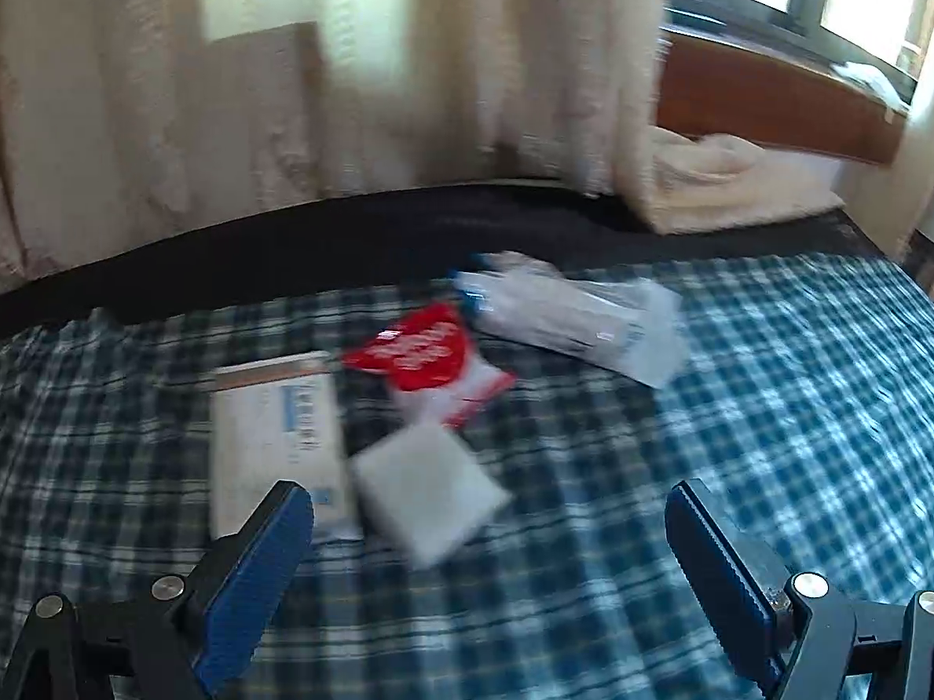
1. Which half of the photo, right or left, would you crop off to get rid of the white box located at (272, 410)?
Left.
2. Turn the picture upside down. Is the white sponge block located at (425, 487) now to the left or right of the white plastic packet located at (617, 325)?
Right.
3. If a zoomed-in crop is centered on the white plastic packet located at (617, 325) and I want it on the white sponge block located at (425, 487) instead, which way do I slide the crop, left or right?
Left.
